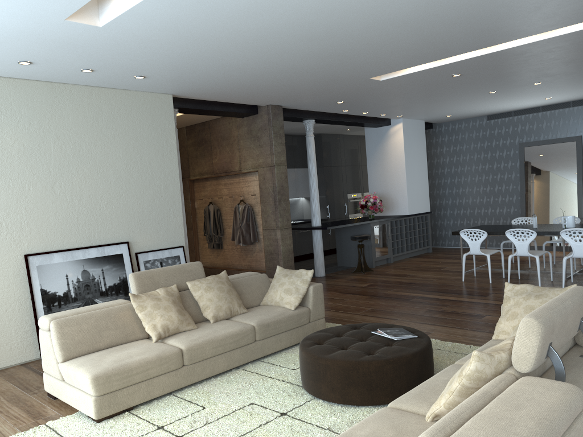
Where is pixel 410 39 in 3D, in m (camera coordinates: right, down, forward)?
(1.18, -1.77, 5.00)

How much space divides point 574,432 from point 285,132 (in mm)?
10126

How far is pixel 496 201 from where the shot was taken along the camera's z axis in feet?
37.1

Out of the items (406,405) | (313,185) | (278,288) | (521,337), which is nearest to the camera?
(521,337)

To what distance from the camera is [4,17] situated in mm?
3670

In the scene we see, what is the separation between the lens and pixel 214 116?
8.73 m

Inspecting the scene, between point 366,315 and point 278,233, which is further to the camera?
point 278,233

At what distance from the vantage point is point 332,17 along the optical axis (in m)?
4.19

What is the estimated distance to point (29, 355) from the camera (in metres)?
5.35

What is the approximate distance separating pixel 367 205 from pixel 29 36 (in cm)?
730

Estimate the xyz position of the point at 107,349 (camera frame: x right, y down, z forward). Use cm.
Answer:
(-153, 109, 418)

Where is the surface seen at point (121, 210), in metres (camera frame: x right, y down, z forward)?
(-2.06, -0.09, 6.13)

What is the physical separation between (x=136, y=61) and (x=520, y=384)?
446cm

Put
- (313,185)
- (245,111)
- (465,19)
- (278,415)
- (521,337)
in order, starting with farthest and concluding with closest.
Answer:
1. (313,185)
2. (245,111)
3. (465,19)
4. (278,415)
5. (521,337)

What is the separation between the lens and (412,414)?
2584 millimetres

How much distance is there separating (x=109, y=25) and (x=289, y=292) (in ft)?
9.77

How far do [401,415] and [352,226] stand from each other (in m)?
7.68

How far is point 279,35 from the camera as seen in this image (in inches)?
180

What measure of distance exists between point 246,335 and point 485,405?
289cm

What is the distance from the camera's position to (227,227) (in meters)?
9.13

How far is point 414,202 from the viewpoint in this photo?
1098 cm

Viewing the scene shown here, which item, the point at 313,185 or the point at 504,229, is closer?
the point at 504,229

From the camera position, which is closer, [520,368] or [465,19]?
[520,368]
